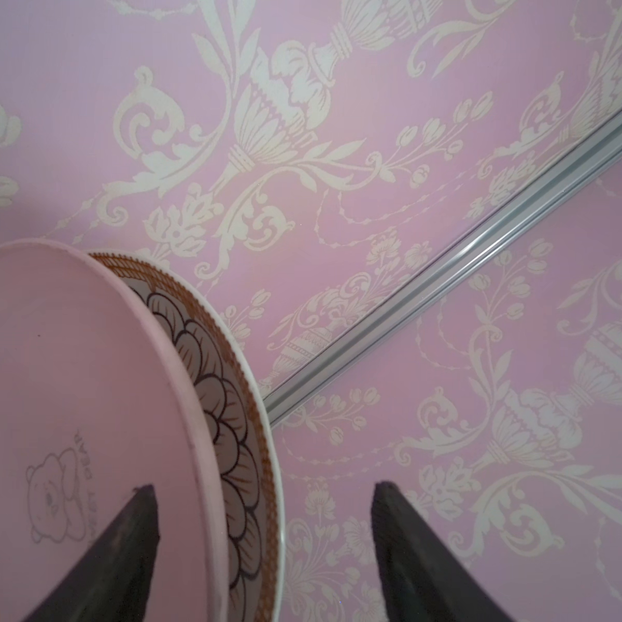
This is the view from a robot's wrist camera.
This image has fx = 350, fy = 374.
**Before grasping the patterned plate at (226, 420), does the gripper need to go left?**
yes

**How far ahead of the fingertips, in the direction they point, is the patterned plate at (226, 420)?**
Roughly 3.5 cm.

